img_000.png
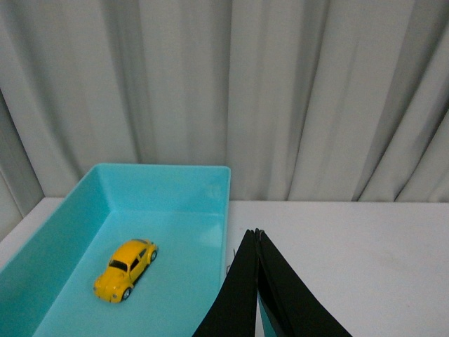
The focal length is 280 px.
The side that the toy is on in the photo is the left.
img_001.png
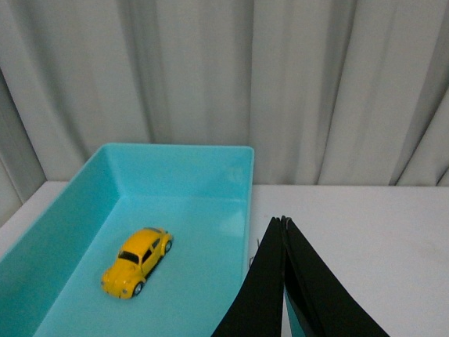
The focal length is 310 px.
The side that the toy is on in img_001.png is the left.
